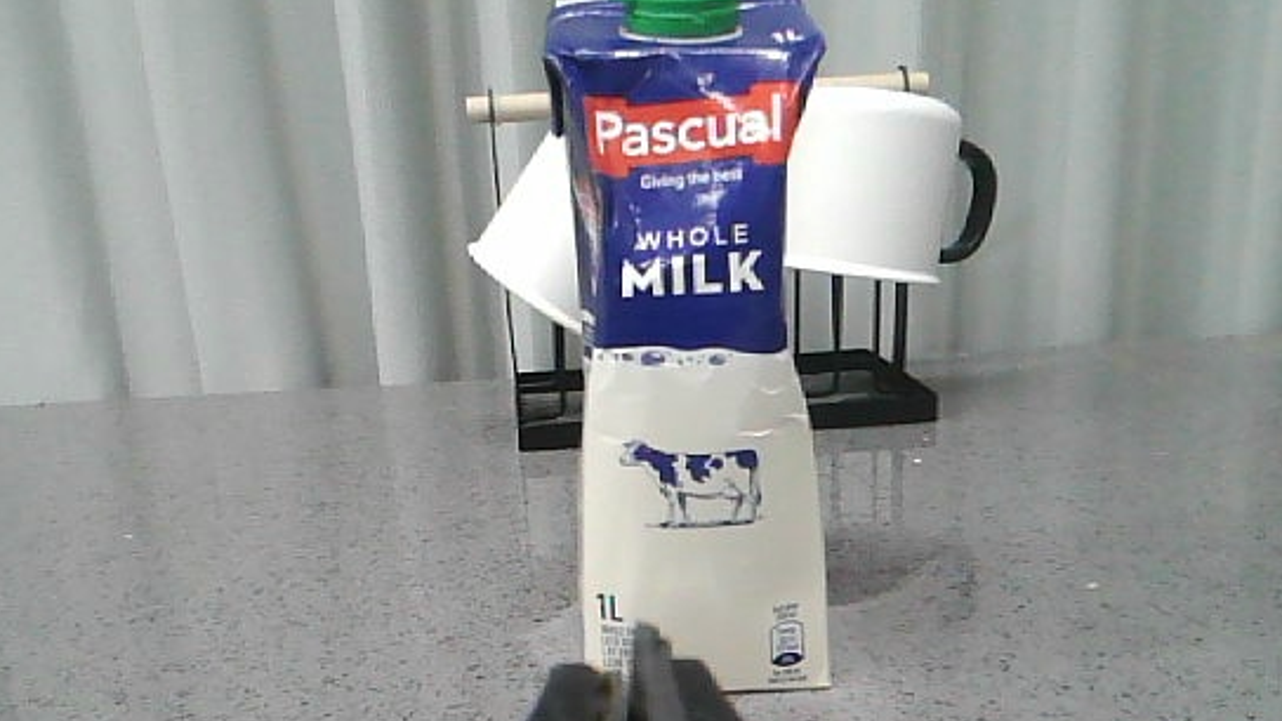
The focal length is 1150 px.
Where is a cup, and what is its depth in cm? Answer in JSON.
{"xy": [875, 151], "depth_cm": 54.9}
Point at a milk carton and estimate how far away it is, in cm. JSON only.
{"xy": [682, 81], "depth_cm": 29.3}
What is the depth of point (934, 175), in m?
0.562
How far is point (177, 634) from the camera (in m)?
0.413
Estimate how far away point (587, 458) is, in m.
0.324
